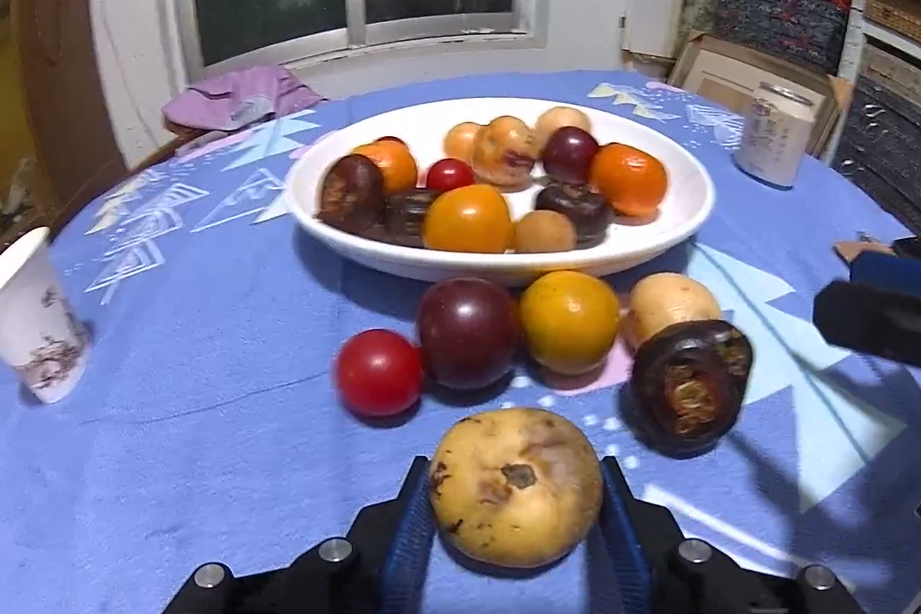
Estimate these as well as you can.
Moving sideways at a steady speed, the dark brown fruit at pixel (693, 385) would exit the picture slowest by heading which way, right or left? -> left
If the image were rotated a full 360 degrees, which side would the pale round fruit at pixel (672, 307) be on, left or right? -> right
Which way in the image should the red tomato at pixel (378, 371) be dragged so it ends up nearer the pale round fruit at pixel (672, 307), left or right? -> right
Seen by the camera, which item is not farther left, the red tomato at pixel (378, 371) or the dark brown fruit at pixel (693, 385)? -> the dark brown fruit
